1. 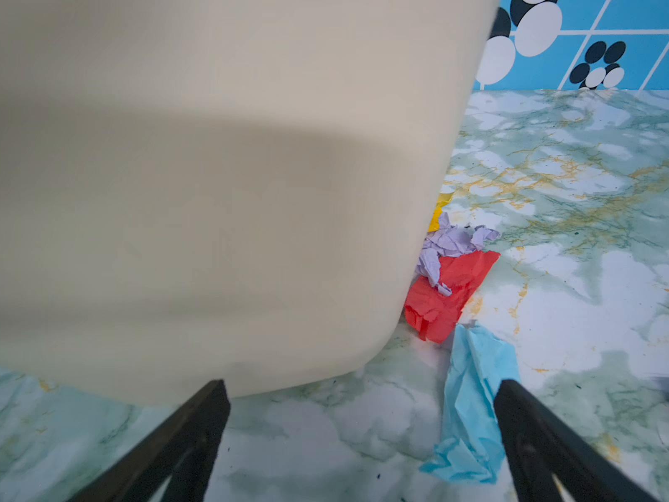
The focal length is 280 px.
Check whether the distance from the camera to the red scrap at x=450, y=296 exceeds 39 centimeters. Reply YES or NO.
NO

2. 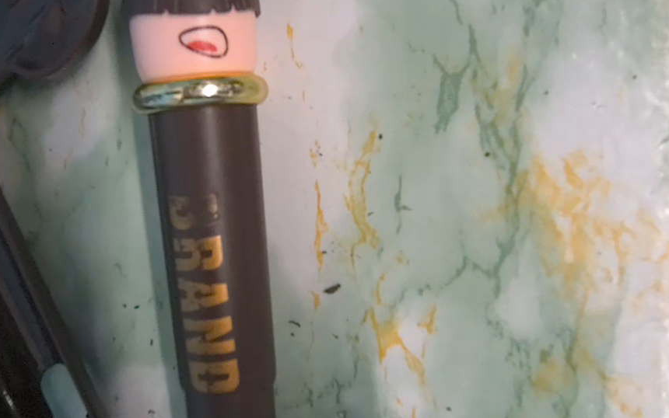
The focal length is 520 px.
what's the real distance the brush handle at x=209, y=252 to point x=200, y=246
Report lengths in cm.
0.2

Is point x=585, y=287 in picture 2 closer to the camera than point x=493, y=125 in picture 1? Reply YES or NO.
YES

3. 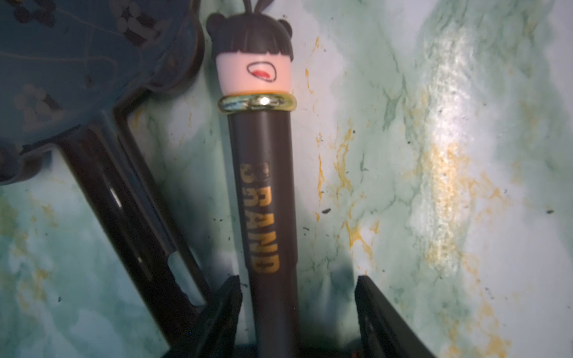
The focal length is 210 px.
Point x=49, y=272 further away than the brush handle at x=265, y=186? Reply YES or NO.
YES

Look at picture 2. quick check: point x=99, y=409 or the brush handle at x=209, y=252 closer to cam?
brush handle at x=209, y=252

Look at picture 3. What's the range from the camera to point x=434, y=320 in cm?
10.2

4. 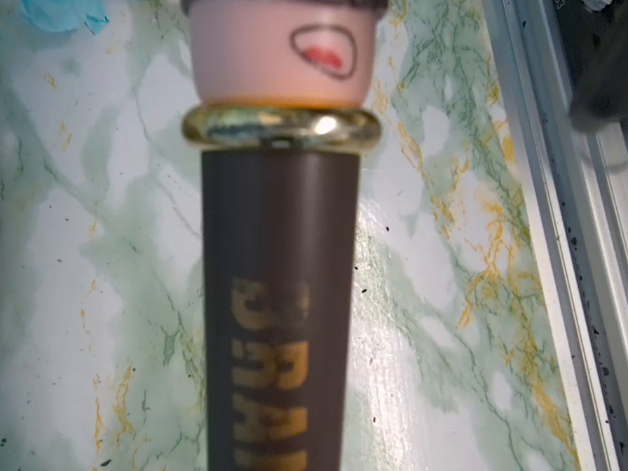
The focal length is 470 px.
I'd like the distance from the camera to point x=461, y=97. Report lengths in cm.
29.0

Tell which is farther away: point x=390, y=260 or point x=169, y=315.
point x=390, y=260

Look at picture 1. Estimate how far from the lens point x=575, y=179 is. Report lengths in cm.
25.5

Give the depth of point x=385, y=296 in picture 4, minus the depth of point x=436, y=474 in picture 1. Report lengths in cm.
11.2

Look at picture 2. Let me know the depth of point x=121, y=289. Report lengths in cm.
13.4

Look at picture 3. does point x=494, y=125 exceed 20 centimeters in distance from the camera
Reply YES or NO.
NO

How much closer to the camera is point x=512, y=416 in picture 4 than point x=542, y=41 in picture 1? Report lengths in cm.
8.0

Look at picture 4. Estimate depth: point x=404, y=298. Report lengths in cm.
24.7

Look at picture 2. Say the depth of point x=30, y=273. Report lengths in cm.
12.3

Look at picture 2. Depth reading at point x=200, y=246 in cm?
10.9

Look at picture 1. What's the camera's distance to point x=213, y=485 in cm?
15.1

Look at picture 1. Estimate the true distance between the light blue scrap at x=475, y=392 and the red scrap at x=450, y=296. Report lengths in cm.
5.8

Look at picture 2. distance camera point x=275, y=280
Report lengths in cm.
13.1

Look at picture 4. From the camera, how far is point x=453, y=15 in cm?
30.4

